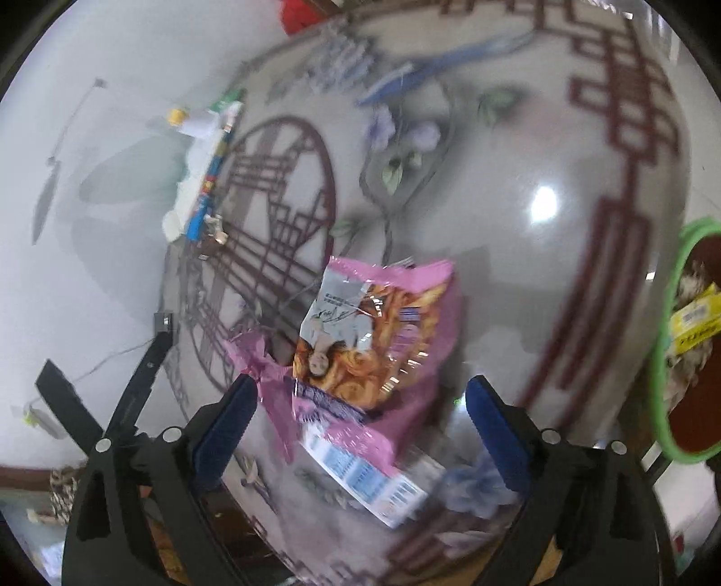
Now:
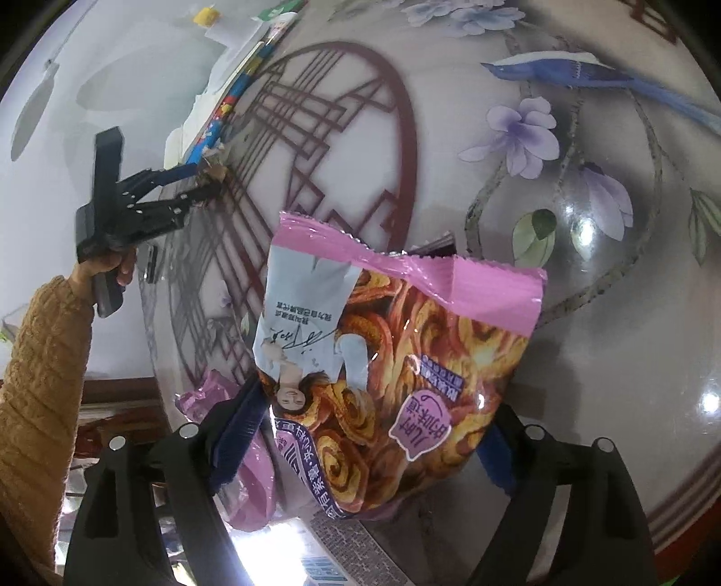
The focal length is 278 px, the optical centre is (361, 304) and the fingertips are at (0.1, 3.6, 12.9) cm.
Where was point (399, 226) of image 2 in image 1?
[331, 204]
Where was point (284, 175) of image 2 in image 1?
[265, 209]
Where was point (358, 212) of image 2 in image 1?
[310, 206]
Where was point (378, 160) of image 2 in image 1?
[313, 178]
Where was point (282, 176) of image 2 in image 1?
[264, 209]
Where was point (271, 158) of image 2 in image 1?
[254, 203]
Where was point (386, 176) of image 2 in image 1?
[319, 183]
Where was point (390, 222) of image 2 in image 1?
[326, 203]
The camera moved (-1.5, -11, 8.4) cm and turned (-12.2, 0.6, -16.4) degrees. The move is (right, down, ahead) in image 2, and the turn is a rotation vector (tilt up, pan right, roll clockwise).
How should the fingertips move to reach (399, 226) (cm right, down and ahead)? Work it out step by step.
In image 1: (331, 204)
Lens distortion: too large to triangulate
Depth ≈ 13.8 cm
Right of the camera ≈ 2.0 cm
Down from the camera ≈ -4.0 cm
From the fingertips = (right, down, depth) - fingertips = (2.0, -4.0, 13.8) - (0.1, 3.6, 12.9) = (1.9, -7.6, 0.9) cm
Is that point where the fingertips would close? no
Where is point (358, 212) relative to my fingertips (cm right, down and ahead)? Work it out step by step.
In image 1: (310, 206)
Lens distortion: too large to triangulate
Depth ≈ 15.3 cm
Right of the camera ≈ -0.2 cm
Down from the camera ≈ -5.3 cm
From the fingertips = (right, down, depth) - fingertips = (-0.2, -5.3, 15.3) - (0.1, 3.6, 12.9) = (-0.3, -8.9, 2.4) cm
Is that point where the fingertips would close? no
